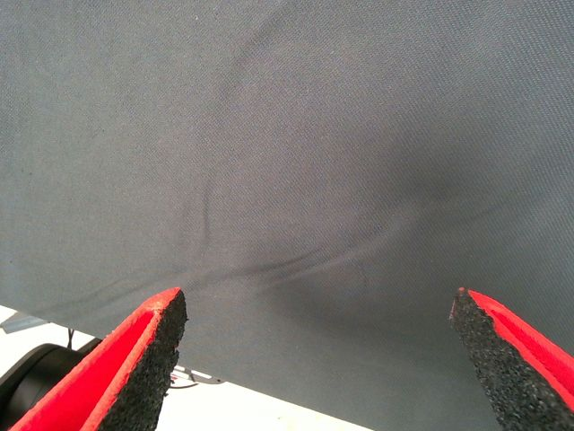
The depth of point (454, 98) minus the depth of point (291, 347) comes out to -1.8 inches.
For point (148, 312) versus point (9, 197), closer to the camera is point (148, 312).
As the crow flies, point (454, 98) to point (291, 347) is 5.3 inches.
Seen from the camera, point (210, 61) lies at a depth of 5.3 inches.
